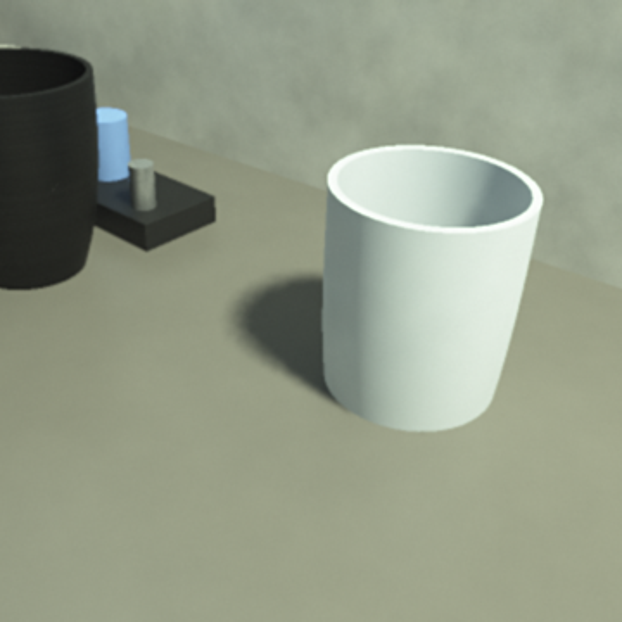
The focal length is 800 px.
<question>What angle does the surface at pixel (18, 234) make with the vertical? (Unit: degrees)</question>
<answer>10</answer>
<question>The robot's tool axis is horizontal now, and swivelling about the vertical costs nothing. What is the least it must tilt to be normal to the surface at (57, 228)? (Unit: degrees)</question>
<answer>10</answer>
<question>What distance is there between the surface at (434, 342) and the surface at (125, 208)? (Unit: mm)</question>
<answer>237</answer>
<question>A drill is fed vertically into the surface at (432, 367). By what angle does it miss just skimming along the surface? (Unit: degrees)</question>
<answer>2</answer>
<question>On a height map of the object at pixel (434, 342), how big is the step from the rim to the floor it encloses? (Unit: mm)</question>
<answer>92</answer>
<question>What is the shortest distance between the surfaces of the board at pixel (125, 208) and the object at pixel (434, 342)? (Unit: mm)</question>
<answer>139</answer>
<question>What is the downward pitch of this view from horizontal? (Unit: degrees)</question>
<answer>32</answer>
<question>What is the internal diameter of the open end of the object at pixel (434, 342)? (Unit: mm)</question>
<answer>80</answer>
